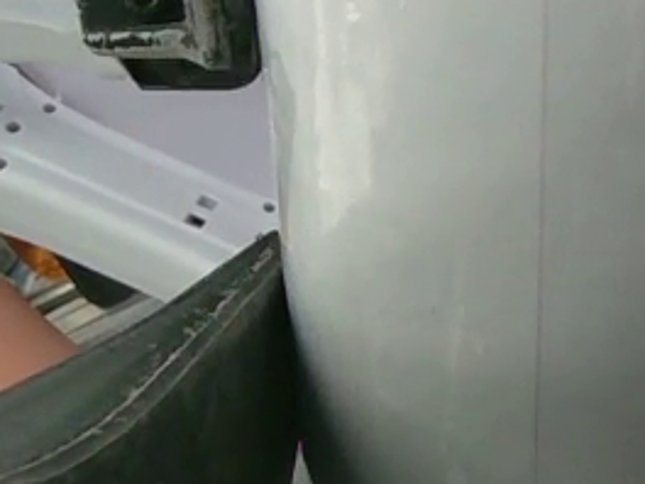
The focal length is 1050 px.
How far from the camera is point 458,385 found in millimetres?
106

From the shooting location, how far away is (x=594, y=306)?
9.7cm

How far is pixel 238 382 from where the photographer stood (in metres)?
0.117

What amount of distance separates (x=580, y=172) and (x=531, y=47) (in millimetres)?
12

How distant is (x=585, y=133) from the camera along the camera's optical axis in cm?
8.9

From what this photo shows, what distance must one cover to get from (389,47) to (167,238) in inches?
15.32

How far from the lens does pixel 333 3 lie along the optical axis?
97mm

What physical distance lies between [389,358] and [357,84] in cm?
2.9

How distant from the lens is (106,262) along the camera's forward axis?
19.52 inches

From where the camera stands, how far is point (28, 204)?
484 millimetres

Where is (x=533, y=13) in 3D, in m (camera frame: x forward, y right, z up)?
(0.086, 0.018, 0.019)

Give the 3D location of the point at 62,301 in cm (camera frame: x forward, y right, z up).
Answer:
(95.5, -21.1, -4.7)

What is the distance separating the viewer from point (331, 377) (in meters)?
0.120

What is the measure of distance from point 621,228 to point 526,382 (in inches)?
0.75

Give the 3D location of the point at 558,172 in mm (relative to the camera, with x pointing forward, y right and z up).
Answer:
(91, 21, 6)

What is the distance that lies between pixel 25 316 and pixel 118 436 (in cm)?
79.7

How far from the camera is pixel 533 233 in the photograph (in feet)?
0.311
